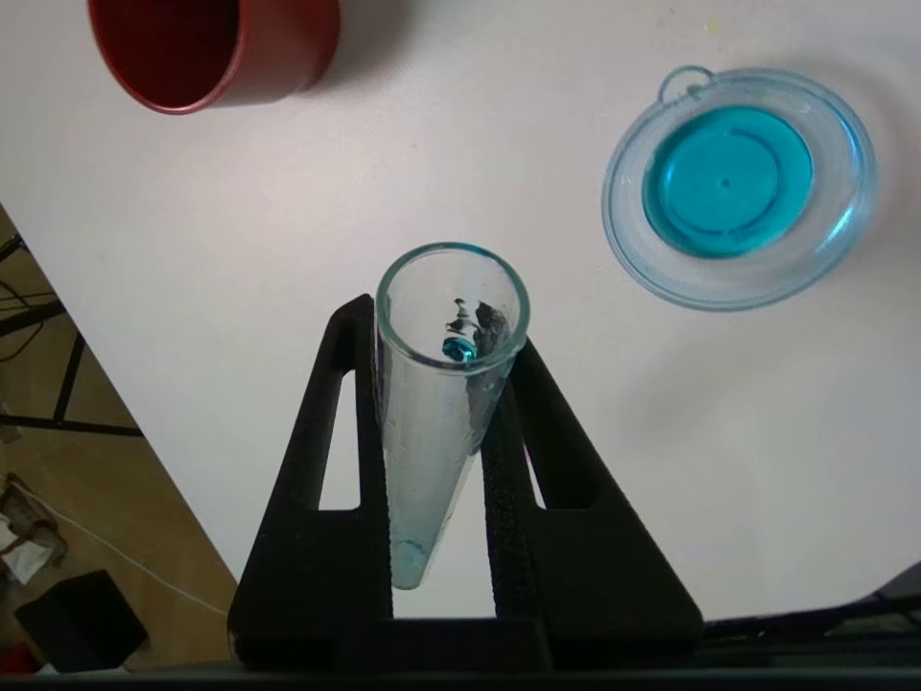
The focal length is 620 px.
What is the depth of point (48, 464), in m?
2.03
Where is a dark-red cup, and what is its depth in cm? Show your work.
Location: (197, 54)
Edge pixels: (103, 57), (331, 57)
Size in pixels = 331 − 103 = 228 px
Physical size ≈ 10.7 cm
Depth = focal length × physical size ÷ size in pixels = 620 × 10.7 ÷ 228 = 29.1 cm
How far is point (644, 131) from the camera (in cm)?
23.5
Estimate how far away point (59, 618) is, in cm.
205.0
